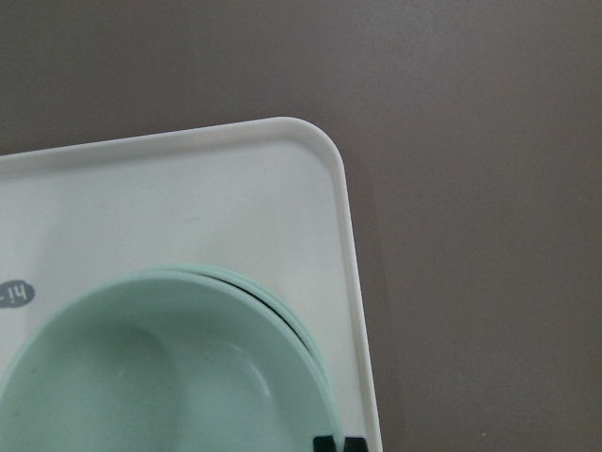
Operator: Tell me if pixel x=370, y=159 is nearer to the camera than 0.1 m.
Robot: No.
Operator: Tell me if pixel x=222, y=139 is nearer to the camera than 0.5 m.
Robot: Yes.
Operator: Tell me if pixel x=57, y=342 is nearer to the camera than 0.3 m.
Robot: Yes.
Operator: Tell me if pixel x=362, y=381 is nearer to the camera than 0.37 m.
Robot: Yes.
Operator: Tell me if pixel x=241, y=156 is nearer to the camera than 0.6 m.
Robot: Yes.
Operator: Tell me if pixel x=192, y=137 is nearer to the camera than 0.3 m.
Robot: Yes.
